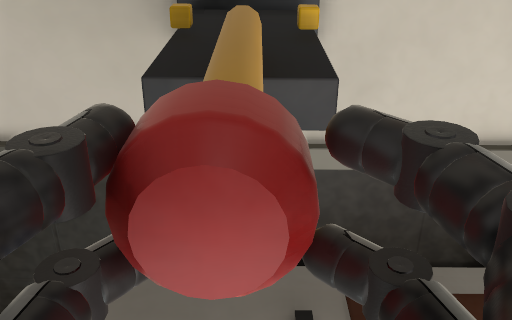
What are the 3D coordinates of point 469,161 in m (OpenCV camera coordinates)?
(0.041, 0.000, 0.094)

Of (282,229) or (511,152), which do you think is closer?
(282,229)

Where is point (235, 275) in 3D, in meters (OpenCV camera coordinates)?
(-0.005, 0.027, 0.113)

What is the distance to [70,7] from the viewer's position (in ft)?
1.724

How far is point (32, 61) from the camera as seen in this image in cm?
55.2

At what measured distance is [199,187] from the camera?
0.102 m

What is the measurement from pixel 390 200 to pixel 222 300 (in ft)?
1.993

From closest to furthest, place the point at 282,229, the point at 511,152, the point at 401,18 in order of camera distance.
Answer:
the point at 282,229
the point at 401,18
the point at 511,152

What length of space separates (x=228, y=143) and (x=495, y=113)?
0.558m

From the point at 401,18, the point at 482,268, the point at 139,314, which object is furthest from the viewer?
the point at 482,268

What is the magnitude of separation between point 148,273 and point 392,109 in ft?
1.661

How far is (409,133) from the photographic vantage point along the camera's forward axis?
0.349ft

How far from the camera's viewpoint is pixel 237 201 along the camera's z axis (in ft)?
0.341

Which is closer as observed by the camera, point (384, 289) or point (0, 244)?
point (0, 244)

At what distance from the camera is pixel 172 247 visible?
0.109 m

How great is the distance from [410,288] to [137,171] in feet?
0.227

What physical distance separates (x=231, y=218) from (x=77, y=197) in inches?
1.31

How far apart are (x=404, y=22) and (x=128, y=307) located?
1185mm

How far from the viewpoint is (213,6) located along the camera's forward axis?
1.672ft

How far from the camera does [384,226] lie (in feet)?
5.183

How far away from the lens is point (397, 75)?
557 millimetres

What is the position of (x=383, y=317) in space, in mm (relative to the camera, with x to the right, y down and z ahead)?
(31, 38, 117)

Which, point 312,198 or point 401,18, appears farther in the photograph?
point 401,18
